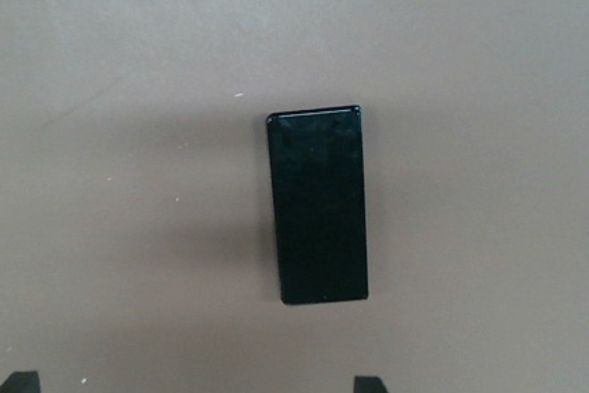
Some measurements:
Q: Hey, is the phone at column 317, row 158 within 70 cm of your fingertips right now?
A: yes
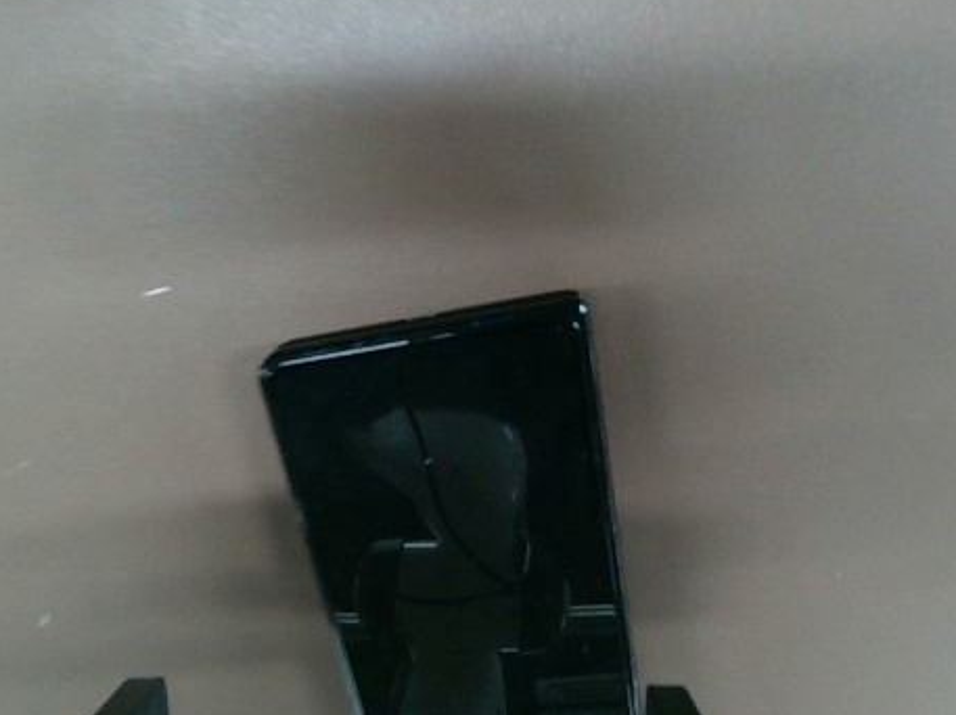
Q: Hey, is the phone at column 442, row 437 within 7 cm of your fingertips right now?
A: yes
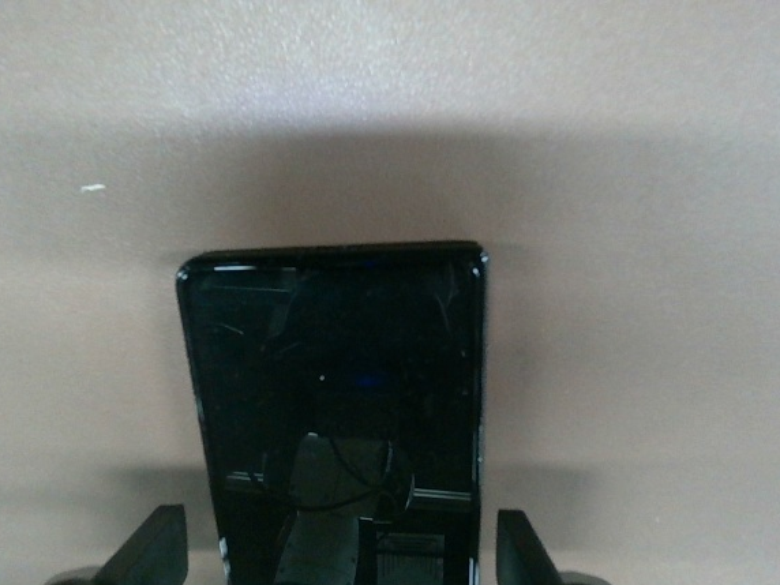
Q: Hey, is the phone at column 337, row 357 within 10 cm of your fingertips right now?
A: yes
